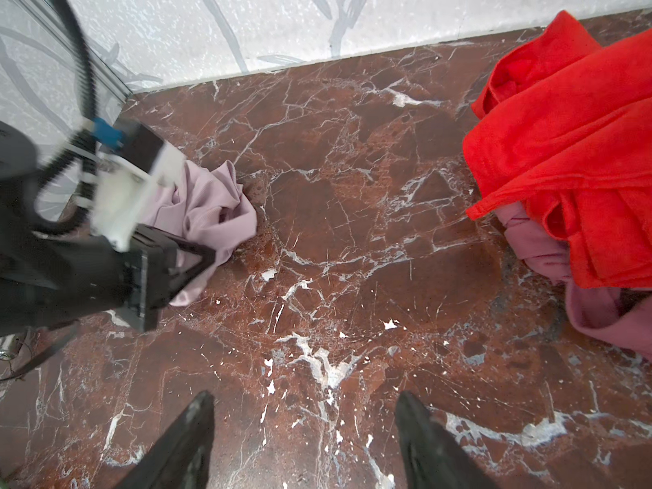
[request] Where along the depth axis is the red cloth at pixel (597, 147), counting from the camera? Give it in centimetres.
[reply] 20.8
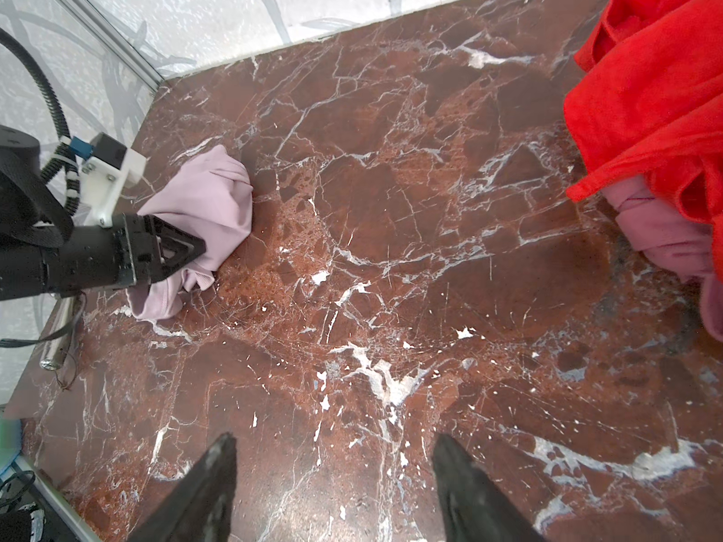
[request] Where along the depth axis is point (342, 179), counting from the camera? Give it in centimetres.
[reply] 37.6
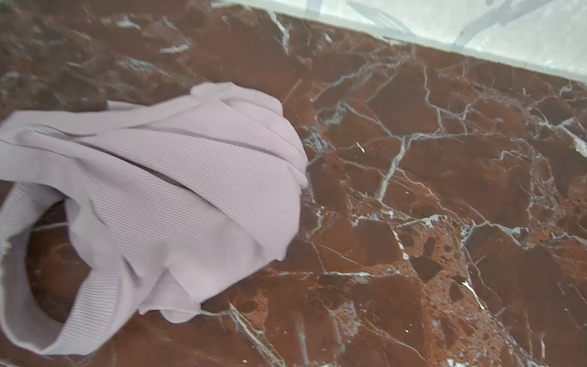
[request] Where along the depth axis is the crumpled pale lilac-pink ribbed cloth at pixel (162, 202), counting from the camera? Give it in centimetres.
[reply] 22.3
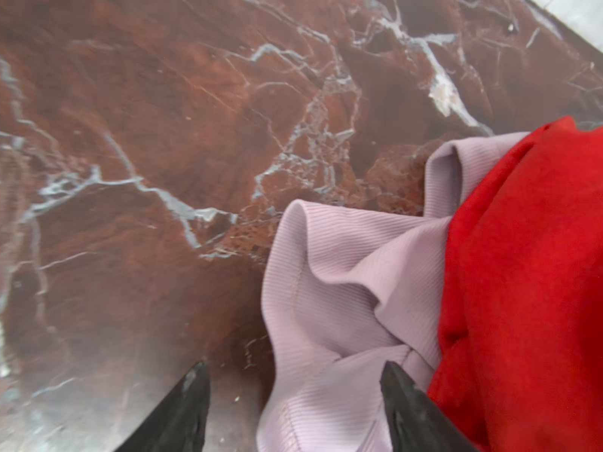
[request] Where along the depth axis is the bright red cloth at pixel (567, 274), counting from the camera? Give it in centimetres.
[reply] 8.9
